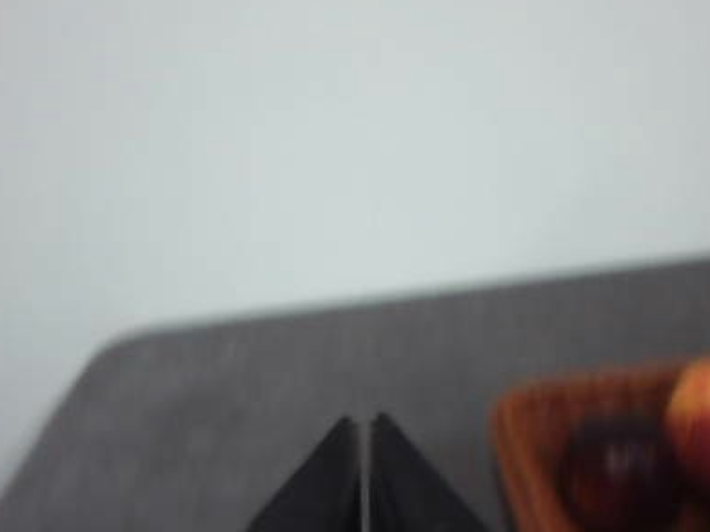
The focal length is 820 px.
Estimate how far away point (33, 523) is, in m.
0.538
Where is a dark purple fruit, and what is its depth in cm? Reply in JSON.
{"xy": [620, 485], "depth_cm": 40.6}
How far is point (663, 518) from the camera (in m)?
0.415
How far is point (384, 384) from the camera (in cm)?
64.3
